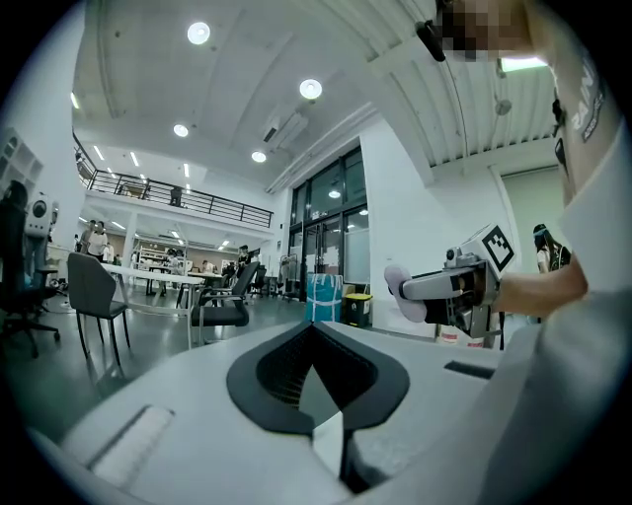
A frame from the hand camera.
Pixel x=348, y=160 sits 422 cm from the camera.
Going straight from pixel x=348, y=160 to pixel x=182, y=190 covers 609 cm.
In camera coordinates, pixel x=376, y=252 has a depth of 274 cm.
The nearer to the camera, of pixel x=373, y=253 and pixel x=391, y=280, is pixel x=391, y=280.
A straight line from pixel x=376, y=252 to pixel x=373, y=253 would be 7 cm long.
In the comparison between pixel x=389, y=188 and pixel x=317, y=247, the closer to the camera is pixel x=389, y=188.
